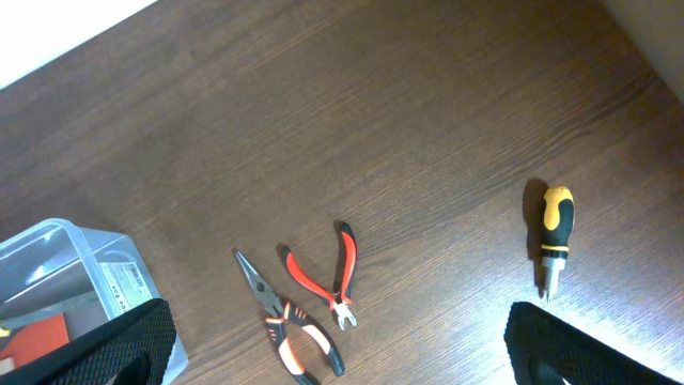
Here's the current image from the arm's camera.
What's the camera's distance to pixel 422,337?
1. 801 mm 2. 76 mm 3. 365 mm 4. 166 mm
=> 3. 365 mm
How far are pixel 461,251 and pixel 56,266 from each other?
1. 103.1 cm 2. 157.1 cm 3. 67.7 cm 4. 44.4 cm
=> 4. 44.4 cm
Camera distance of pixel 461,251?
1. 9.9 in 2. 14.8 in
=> 2. 14.8 in
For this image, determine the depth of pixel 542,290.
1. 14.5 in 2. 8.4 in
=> 1. 14.5 in
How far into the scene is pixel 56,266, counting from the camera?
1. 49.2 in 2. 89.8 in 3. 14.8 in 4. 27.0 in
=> 3. 14.8 in
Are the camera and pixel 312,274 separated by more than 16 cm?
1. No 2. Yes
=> 2. Yes
